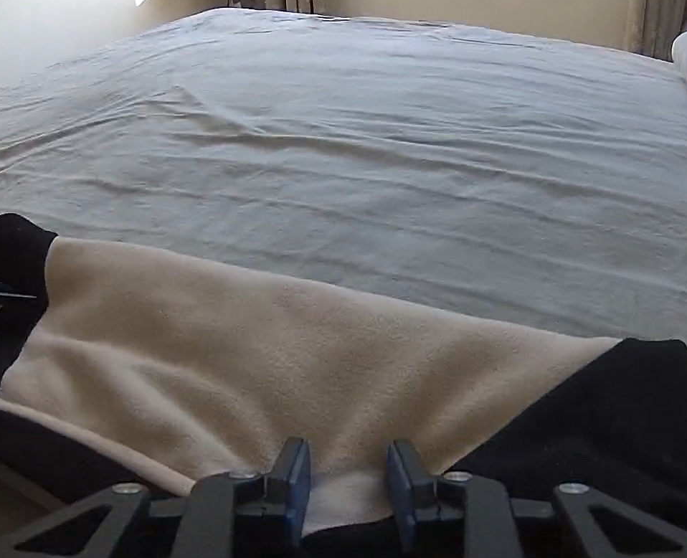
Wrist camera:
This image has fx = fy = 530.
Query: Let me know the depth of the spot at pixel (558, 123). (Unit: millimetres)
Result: 537
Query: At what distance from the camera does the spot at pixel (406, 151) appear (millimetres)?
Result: 444
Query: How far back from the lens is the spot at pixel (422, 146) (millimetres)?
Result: 456
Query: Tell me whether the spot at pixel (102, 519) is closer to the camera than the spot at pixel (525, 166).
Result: yes
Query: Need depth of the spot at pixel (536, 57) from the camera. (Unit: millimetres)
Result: 920
